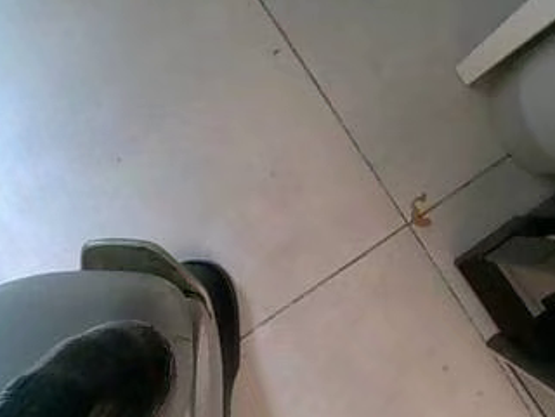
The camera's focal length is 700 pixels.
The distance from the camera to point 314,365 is 62cm.
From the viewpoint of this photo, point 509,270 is 52cm away.
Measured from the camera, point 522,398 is 62cm away.
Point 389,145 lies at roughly 61cm from the camera.
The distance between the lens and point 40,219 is 60cm.
